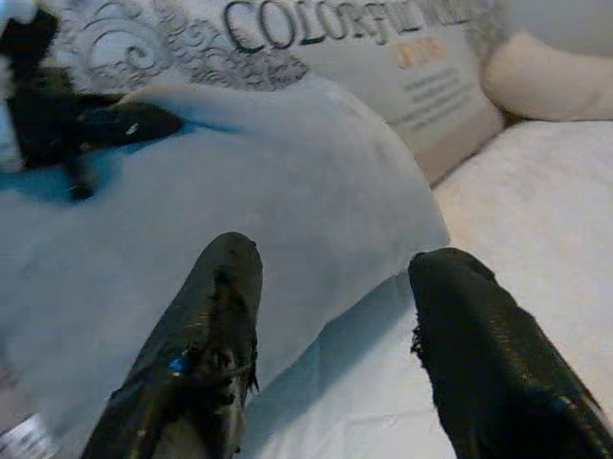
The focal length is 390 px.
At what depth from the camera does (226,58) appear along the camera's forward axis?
1.334ft

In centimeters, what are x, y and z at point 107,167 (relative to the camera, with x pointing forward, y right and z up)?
(26.1, -13.2, 4.0)

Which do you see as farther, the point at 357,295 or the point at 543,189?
the point at 543,189

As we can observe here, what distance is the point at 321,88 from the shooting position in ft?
1.26

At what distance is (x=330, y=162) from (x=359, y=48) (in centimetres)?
28.8

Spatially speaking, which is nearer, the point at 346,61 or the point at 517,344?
the point at 517,344

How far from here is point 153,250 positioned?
25.3 centimetres

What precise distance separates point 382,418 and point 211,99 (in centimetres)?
27.3

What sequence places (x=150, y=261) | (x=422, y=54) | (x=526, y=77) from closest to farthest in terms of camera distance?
(x=150, y=261) < (x=422, y=54) < (x=526, y=77)

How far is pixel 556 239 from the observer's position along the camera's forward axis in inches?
18.44

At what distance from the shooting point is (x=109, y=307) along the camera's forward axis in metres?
0.24

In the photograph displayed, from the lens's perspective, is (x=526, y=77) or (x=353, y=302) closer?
(x=353, y=302)

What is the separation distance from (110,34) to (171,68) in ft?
0.18

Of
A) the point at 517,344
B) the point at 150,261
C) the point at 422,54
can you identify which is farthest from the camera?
the point at 422,54

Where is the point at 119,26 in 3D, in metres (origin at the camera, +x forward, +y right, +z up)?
(0.351, -0.167, 0.180)

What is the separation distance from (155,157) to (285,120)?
0.11 m

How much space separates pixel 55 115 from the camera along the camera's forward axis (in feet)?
0.80

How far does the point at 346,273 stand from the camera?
0.33m

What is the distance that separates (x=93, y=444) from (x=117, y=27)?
38.7cm

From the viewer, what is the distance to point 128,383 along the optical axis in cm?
6.0

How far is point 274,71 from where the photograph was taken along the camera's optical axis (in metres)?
0.44

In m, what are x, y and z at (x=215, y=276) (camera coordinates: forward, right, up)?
(0.075, -0.017, -0.009)

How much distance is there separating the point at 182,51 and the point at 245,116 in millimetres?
132
